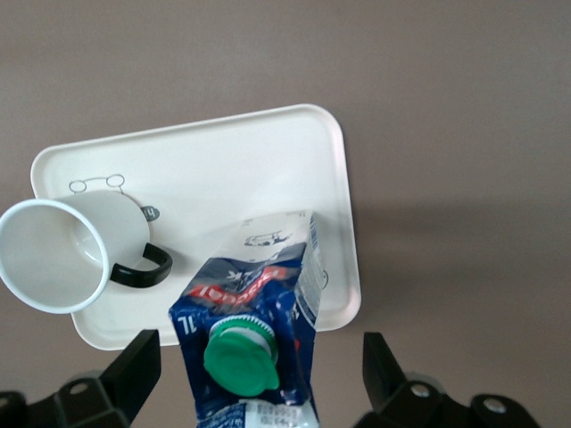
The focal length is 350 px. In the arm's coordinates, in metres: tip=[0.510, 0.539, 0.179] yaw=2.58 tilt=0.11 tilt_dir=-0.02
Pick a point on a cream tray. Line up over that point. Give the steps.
Cream tray: at (224, 165)
Spot straight below the gripper: (264, 340)
Error right in the image: about -0.065 m
Error up in the image: about 0.077 m
Image right, in the arm's axes = (cos(yaw), sin(yaw)) = (cos(2.58), sin(2.58)) = (-0.846, 0.533)
Image up, in the arm's axes = (-sin(yaw), cos(yaw)) = (-0.533, -0.846)
Move = error right * image right + error up * image up = -0.065 * (-0.846, 0.533) + 0.077 * (-0.533, -0.846) = (0.014, -0.100) m
New position = tip + move = (0.510, 0.539) + (0.014, -0.100) = (0.524, 0.439) m
Length of the move = sqrt(0.014^2 + (-0.100)^2) = 0.101 m
Lined up before the move (within 0.02 m)? 0.101 >= 0.02, so no
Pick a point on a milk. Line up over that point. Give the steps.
Milk: at (254, 329)
Spot straight below the gripper: (264, 340)
Error right in the image: about -0.002 m
Error up in the image: about 0.013 m
Image right, in the arm's axes = (cos(yaw), sin(yaw)) = (cos(2.58), sin(2.58)) = (-0.846, 0.533)
Image up, in the arm's axes = (-sin(yaw), cos(yaw)) = (-0.533, -0.846)
Move = error right * image right + error up * image up = -0.002 * (-0.846, 0.533) + 0.013 * (-0.533, -0.846) = (-0.005, -0.012) m
New position = tip + move = (0.510, 0.539) + (-0.005, -0.012) = (0.505, 0.527) m
Length of the move = sqrt((-0.005)^2 + (-0.012)^2) = 0.013 m
Lined up before the move (within 0.02 m)? 0.013 < 0.02, so yes
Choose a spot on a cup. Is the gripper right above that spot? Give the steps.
Cup: at (56, 255)
Spot straight below the gripper: (264, 340)
Error right in the image: about -0.222 m
Error up in the image: about -0.005 m (measured in the arm's xy plane; from this camera angle, the point appears above the landing spot)
Image right, in the arm's axes = (cos(yaw), sin(yaw)) = (cos(2.58), sin(2.58)) = (-0.846, 0.533)
Image up, in the arm's axes = (-sin(yaw), cos(yaw)) = (-0.533, -0.846)
Move = error right * image right + error up * image up = -0.222 * (-0.846, 0.533) + (-0.005) * (-0.533, -0.846) = (0.190, -0.114) m
New position = tip + move = (0.510, 0.539) + (0.190, -0.114) = (0.700, 0.425) m
Length of the move = sqrt(0.190^2 + (-0.114)^2) = 0.222 m
Lined up (within 0.02 m)? 0.222 >= 0.02, so no
